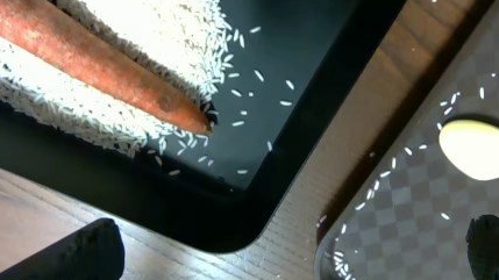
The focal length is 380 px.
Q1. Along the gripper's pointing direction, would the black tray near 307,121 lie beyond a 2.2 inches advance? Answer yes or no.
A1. Yes

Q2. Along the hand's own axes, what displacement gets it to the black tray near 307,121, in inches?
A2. right: 0.4; down: 1.1; forward: 4.5

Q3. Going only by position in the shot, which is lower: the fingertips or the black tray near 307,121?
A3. The fingertips

